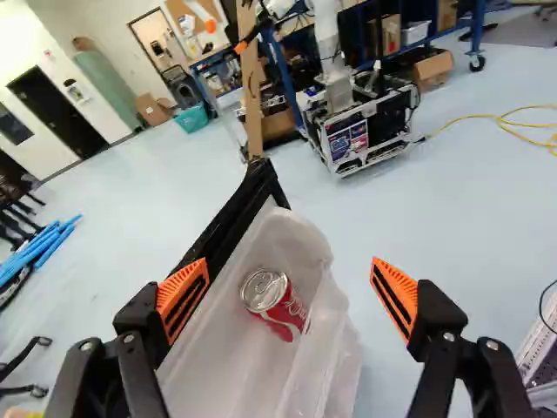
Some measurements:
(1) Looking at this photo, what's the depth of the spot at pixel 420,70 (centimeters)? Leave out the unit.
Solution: 180.0
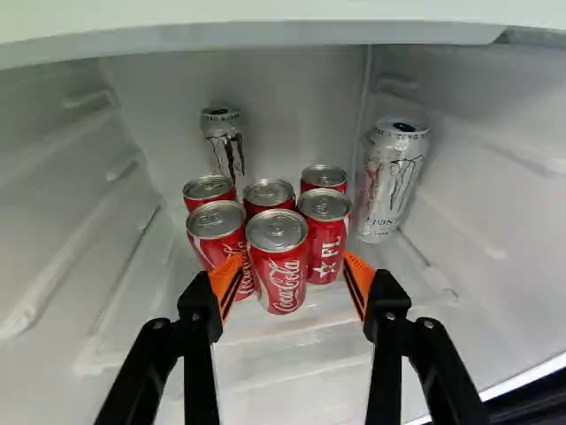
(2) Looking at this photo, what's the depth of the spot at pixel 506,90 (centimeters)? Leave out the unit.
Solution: 16.0
